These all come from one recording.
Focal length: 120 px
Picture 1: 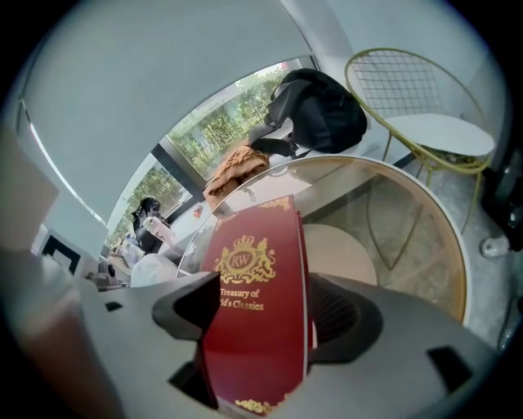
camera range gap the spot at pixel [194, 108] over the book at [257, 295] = 10.4 inches.
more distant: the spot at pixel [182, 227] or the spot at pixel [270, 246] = The spot at pixel [182, 227].
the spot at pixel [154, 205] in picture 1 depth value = 27.7 inches.
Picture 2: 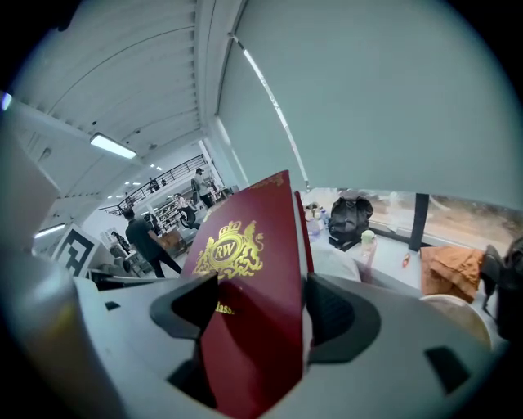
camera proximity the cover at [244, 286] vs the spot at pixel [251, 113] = The cover at [244, 286].
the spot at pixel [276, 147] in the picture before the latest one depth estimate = 20.6 inches.
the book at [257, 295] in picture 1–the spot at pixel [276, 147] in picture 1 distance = 22.3 inches.
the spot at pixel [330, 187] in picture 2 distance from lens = 33.2 inches.
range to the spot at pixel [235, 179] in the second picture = 100.6 inches.
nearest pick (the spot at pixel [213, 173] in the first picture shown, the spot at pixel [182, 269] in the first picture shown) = The spot at pixel [182, 269] in the first picture shown.
